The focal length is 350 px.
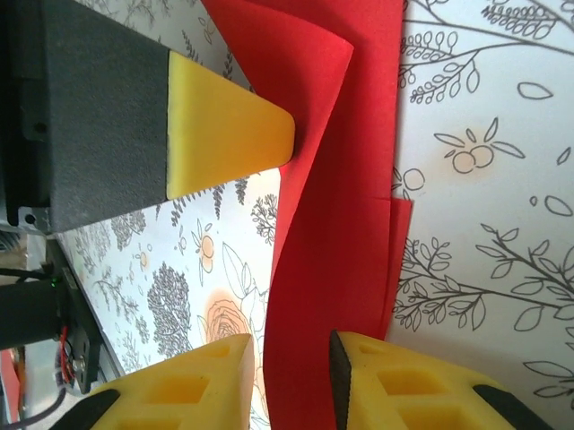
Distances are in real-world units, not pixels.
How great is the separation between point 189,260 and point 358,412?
0.436 ft

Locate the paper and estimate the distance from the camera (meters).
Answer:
(331, 233), 0.103 meters

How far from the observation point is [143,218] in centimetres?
22.1

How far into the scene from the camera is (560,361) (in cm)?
6.9

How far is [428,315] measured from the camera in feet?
0.289

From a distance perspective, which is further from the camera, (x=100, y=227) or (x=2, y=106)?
(x=100, y=227)

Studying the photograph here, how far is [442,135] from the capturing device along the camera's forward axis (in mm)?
83

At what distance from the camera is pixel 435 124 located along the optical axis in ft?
0.278

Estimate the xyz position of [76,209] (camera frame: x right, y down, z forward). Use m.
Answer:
(-0.054, -0.001, 0.088)

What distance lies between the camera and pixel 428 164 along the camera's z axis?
8.7 centimetres

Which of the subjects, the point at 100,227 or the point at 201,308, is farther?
the point at 100,227

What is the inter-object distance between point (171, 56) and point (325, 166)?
0.161ft

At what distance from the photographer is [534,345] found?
7.2 centimetres

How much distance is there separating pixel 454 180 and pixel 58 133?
0.312 feet

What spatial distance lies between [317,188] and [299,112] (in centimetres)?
2.5

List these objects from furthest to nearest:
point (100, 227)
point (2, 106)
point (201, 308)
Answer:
1. point (100, 227)
2. point (201, 308)
3. point (2, 106)

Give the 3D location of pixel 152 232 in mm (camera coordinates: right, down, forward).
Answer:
(-83, 11, 211)

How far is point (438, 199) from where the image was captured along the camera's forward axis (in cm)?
8.5
